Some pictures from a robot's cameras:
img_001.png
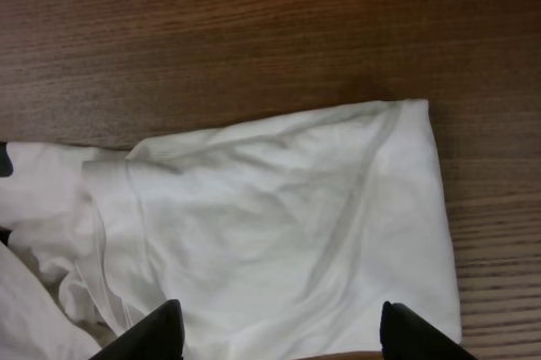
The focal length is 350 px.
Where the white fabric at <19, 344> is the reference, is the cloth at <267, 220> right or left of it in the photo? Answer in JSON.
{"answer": "right"}
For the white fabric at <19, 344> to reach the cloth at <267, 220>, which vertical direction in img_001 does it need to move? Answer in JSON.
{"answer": "up"}
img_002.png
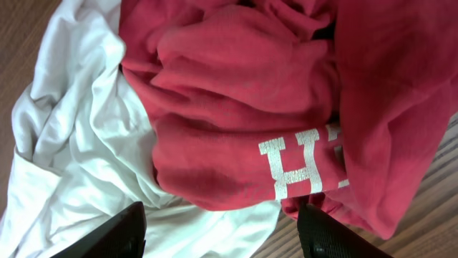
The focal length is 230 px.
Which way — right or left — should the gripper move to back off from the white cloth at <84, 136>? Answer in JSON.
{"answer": "right"}
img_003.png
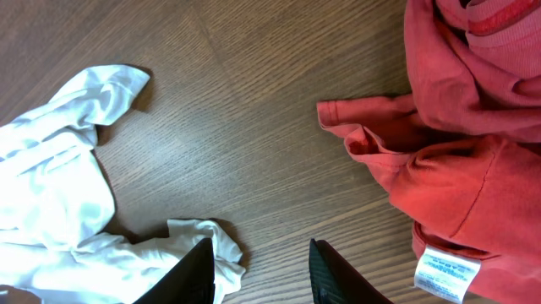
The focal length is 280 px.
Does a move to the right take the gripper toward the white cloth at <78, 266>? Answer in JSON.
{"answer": false}
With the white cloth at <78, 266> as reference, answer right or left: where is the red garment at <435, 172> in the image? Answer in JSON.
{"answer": "right"}
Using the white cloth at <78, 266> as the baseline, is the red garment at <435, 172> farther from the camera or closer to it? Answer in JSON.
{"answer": "closer"}
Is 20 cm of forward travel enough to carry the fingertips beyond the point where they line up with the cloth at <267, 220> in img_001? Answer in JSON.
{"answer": true}
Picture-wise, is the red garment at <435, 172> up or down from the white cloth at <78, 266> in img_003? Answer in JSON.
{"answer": "up"}
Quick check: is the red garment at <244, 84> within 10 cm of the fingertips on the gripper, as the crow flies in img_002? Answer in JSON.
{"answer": true}
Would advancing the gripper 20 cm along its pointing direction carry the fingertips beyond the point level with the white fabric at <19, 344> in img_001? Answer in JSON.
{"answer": true}
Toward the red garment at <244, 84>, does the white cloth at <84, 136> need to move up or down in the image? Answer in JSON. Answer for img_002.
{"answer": "up"}
